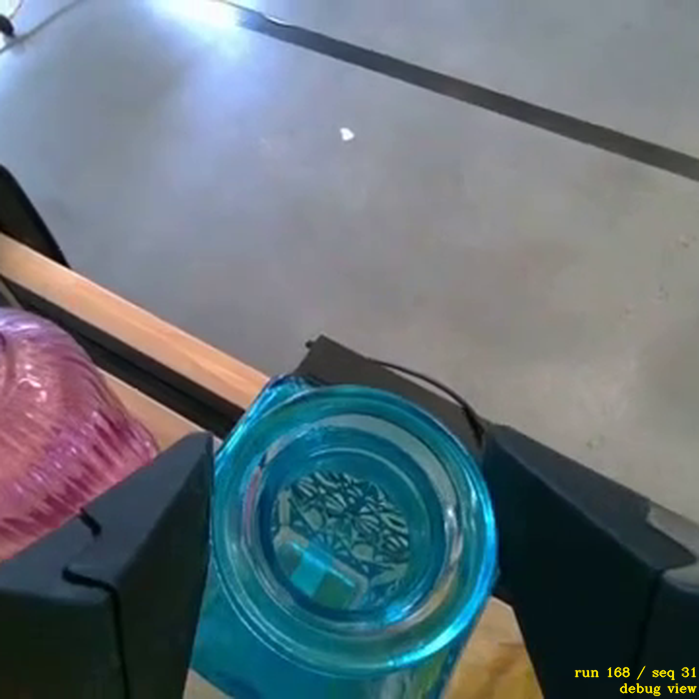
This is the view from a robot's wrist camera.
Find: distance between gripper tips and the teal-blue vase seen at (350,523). around 1.1 centimetres
